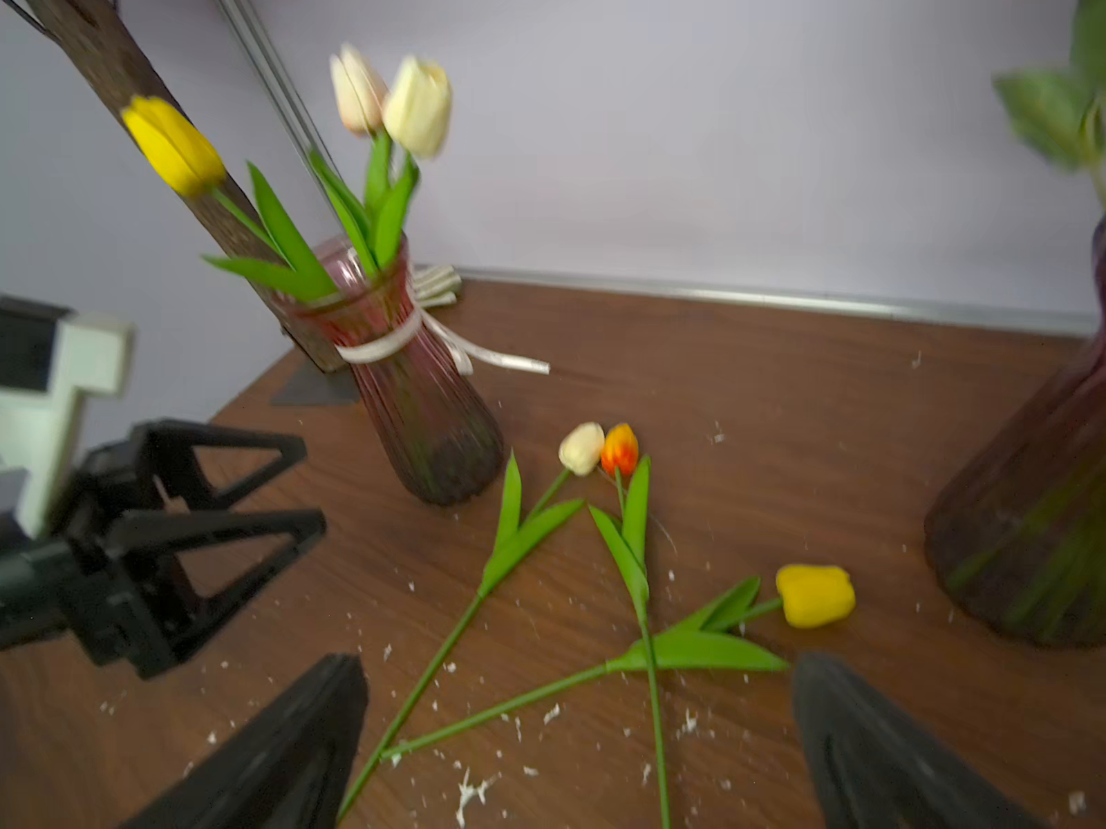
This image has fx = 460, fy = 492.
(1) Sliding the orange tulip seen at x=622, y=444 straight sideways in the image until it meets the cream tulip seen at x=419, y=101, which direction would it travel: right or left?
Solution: Left
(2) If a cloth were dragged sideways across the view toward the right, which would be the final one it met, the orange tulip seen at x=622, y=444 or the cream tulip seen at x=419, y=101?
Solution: The orange tulip
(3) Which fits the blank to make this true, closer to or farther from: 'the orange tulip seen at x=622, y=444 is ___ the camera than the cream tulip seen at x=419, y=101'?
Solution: Farther from
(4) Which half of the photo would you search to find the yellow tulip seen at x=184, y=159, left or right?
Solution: Left
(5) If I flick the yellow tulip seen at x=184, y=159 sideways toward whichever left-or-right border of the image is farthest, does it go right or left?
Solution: Right
